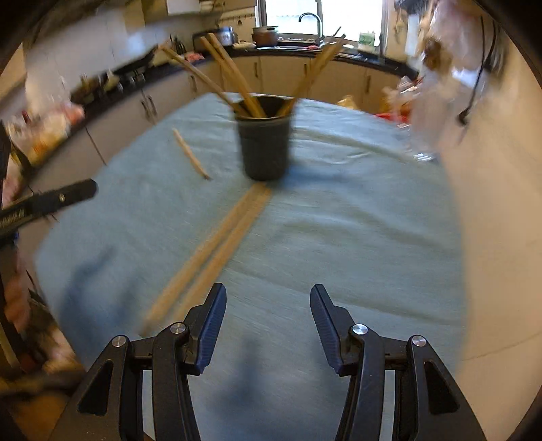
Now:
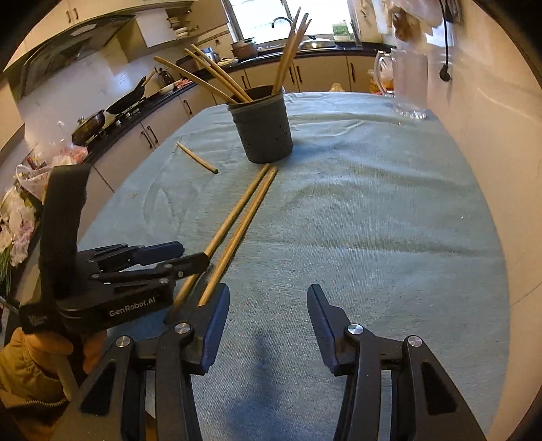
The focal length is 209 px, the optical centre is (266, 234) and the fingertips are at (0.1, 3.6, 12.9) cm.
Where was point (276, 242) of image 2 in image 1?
[257, 277]
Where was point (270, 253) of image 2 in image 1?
[248, 288]
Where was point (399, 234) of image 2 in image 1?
[377, 292]
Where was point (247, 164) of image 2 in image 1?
[240, 178]
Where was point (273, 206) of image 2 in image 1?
[260, 236]
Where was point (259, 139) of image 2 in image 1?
[257, 158]
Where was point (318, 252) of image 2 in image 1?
[295, 297]
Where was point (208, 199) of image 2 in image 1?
[194, 210]
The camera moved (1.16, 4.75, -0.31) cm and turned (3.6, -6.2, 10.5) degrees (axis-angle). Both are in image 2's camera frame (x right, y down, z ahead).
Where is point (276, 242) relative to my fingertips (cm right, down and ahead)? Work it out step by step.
In image 1: (257, 277)
Lens distortion: small
Corrected for the turn = (257, 277) rotated by (-3.6, 6.2, -10.5) degrees = (289, 290)
Parallax in y = 290 - 242 = 48 px
Pixels from centre = 290 - 234 = 56 px
Depth = (focal length × move down - pixels from centre × move ahead) / parallax = (209 × 4.75 - 56 × (-0.31)) / 48 = (992.75 - (-17.36)) / 48 = 1010.11 / 48 = 21.0 cm
Right of the camera = (x - centre x) × depth / focal length = (276 - 266) × 21.0 / 209 = 1.0 cm
Down from the camera = (y - centre y) × depth / focal length = (242 - 234) × 21.0 / 209 = 0.8 cm
From the fingertips = (right, down, depth) - fingertips = (1.0, 0.8, 21.0) - (0.1, 3.6, 12.9) = (0.9, -2.8, 8.1) cm
Between the fingers? no
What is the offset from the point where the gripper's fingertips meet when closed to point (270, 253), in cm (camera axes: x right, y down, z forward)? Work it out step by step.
In image 1: (248, 288)
Lens distortion: small
Corrected for the turn = (248, 288) rotated by (-3.6, 6.2, -10.5) degrees = (282, 302)
Parallax in y = 302 - 253 = 49 px
Pixels from centre = 302 - 234 = 68 px
Depth = (focal length × move down - pixels from centre × move ahead) / parallax = (209 × 4.75 - 68 × (-0.31)) / 49 = (992.75 - (-21.08)) / 49 = 1013.83 / 49 = 20.7 cm
Right of the camera = (x - centre x) × depth / focal length = (270 - 266) × 20.7 / 209 = 0.4 cm
Down from the camera = (y - centre y) × depth / focal length = (253 - 234) × 20.7 / 209 = 1.9 cm
From the fingertips = (right, down, depth) - fingertips = (0.4, 1.9, 20.7) - (0.1, 3.6, 12.9) = (0.3, -1.7, 7.8) cm
Between the fingers? no
